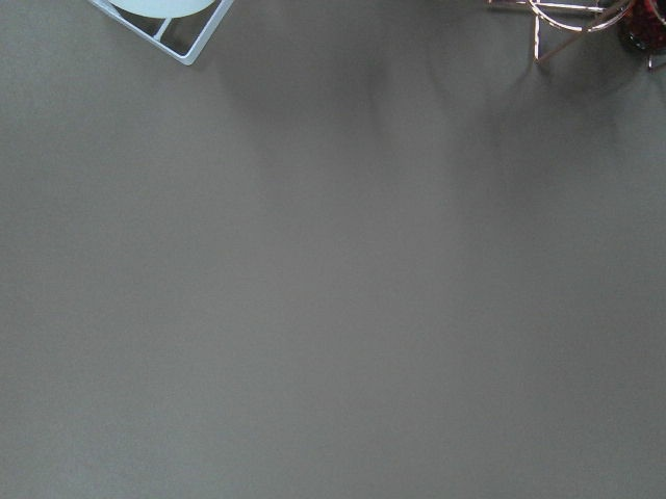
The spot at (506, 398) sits 14.3 inches from the camera.
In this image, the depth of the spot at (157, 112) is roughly 13.7 inches.
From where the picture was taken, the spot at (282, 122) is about 13.9 inches away.
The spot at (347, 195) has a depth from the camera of 14.0 inches.
